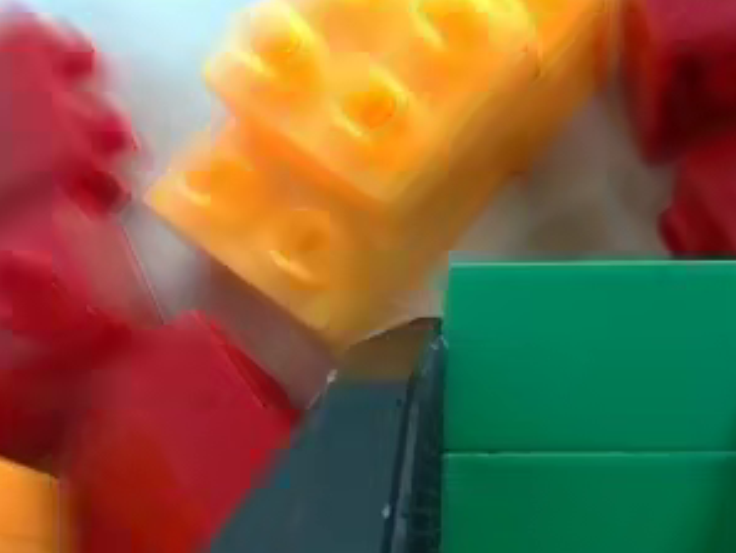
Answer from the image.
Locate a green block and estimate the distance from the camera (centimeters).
(x=605, y=489), 8.6 cm
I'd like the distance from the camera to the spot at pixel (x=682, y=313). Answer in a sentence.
The spot at pixel (x=682, y=313) has a depth from the camera of 8.9 cm.
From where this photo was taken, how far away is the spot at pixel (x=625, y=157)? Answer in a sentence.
The photo places the spot at pixel (x=625, y=157) at a depth of 14.2 cm.
